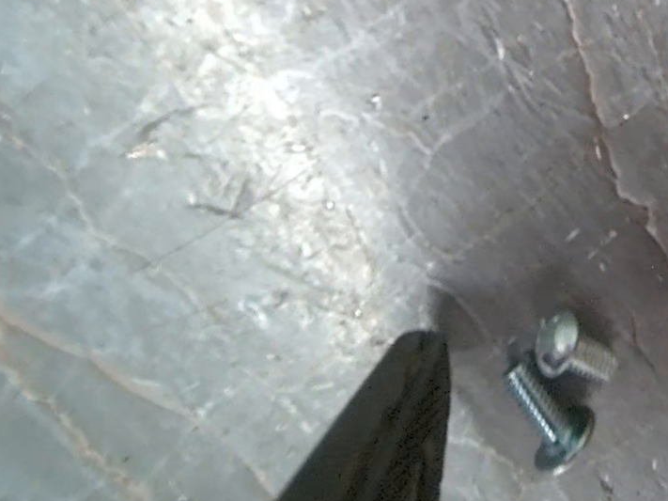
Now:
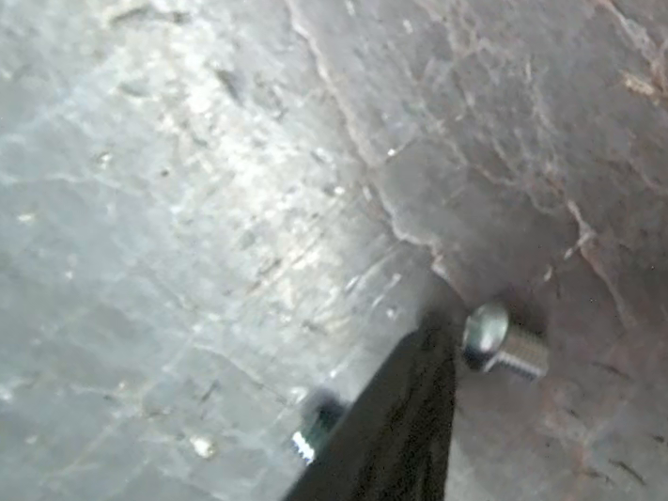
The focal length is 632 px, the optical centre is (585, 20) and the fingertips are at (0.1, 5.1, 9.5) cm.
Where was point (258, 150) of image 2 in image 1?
[508, 104]
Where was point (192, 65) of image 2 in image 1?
[462, 19]
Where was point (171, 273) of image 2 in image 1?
[416, 212]
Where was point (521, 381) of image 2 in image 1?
out of view
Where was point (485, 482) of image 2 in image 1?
[663, 439]
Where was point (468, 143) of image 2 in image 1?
out of view
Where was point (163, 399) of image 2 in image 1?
[390, 329]
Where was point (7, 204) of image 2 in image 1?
[285, 135]
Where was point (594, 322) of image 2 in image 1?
out of view
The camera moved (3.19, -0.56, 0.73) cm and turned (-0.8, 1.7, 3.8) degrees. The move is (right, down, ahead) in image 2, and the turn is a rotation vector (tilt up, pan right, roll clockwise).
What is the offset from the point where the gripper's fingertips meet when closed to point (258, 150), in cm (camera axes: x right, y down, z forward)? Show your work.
Same point in image 1: (508, 104)
Lens distortion: small
With the camera's turn undone = (508, 104) rotated by (0.8, -1.7, -3.8) degrees = (495, 101)
Disparity in x = 495 - 258 = 237 px
Pixels from centre = 495 - 585 = -90 px
Depth = (focal length · move right - pixels from centre · move ahead) / disparity = (632 · 3.19 - (-90) · 0.73) / 237 = (2016.08 - (-65.7)) / 237 = 2081.78 / 237 = 8.8 cm
Right of the camera = (x - centre x) · depth / focal length = (258 - 585) · 8.8 / 632 = -4.6 cm
Down from the camera = (y - centre y) · depth / focal length = (150 - 20) · 8.8 / 632 = 1.8 cm
From the fingertips = (right, down, depth) - fingertips = (-4.6, 1.8, 8.8) - (0.1, 5.1, 9.5) = (-4.7, -3.3, -0.7) cm
Between the fingers? no
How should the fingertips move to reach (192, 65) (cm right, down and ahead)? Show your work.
Same point in image 1: (462, 19)
Lens distortion: small
With the camera's turn undone = (462, 19) rotated by (0.8, -1.7, -3.8) degrees = (442, 19)
Disparity in x = 442 - 192 = 250 px
Pixels from centre = 442 - 585 = -143 px
Depth = (focal length · move right - pixels from centre · move ahead) / disparity = (632 · 3.19 - (-143) · 0.73) / 250 = (2016.08 - (-104.39)) / 250 = 2120.47 / 250 = 8.5 cm
Right of the camera = (x - centre x) · depth / focal length = (192 - 585) · 8.5 / 632 = -5.3 cm
Down from the camera = (y - centre y) · depth / focal length = (65 - 20) · 8.5 / 632 = 0.6 cm
From the fingertips = (right, down, depth) - fingertips = (-5.3, 0.6, 8.5) - (0.1, 5.1, 9.5) = (-5.4, -4.5, -1.0) cm
Between the fingers? no
